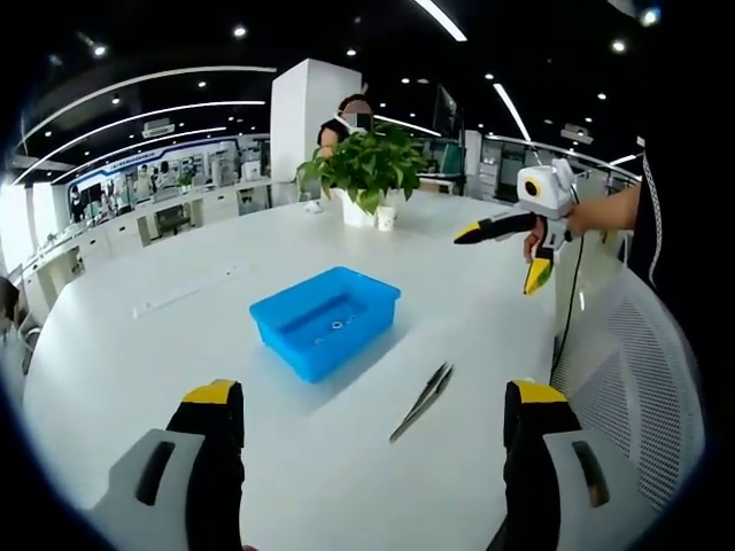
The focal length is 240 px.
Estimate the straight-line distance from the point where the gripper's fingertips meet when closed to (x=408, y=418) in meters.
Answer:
0.122

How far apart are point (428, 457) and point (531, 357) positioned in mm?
201

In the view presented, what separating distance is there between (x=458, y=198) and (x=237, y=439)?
5.712 feet

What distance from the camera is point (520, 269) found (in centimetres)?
52.7

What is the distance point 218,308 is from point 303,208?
0.804 meters

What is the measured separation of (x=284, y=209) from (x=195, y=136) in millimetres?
5102

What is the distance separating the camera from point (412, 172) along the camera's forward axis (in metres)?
0.647

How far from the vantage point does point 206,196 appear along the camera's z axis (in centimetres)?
217.7

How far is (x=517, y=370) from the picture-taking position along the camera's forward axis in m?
0.251

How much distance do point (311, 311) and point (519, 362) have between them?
0.995ft

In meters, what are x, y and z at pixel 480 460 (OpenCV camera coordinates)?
(0.096, 0.165, 0.154)

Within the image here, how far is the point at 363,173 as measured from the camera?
642 millimetres

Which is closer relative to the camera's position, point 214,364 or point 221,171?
point 214,364

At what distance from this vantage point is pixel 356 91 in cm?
292.7

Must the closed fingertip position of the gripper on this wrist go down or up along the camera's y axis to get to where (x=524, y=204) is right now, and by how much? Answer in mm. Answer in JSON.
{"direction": "up", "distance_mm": 162}

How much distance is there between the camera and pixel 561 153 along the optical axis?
11.878 ft

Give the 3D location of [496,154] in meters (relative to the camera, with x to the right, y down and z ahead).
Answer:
(2.830, -2.795, 4.514)

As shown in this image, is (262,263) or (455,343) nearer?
(455,343)

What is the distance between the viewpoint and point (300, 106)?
8.780ft

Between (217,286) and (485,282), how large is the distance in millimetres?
537

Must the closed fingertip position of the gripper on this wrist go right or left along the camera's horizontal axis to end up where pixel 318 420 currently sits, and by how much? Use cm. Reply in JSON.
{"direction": "left", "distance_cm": 5.5}

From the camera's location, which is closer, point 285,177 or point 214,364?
point 214,364

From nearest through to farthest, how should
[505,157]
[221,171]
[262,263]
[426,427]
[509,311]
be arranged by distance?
[426,427] → [509,311] → [262,263] → [221,171] → [505,157]

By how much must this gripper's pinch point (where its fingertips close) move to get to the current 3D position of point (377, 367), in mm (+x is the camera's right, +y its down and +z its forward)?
(2, 47, 150)

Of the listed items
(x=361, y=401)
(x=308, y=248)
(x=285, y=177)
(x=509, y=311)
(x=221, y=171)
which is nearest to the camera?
(x=361, y=401)

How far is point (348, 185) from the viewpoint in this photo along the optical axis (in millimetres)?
641

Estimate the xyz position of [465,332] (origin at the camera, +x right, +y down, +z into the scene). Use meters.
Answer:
(0.133, 0.080, 0.323)
